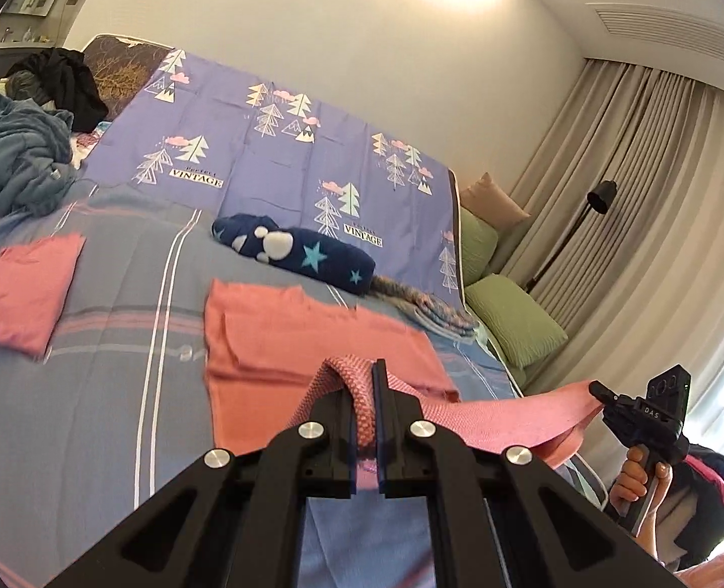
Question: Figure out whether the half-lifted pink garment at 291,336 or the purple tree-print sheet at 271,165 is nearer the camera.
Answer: The half-lifted pink garment is closer.

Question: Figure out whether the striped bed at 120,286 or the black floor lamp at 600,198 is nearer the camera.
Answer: The striped bed is closer.

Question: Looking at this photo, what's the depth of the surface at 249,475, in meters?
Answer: Depth: 0.064m.

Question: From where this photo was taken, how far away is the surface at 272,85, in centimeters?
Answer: I'd estimate 104.3cm.

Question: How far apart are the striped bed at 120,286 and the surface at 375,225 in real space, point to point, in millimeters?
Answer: 919mm or so.

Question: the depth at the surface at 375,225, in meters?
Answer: That's 1.131m.

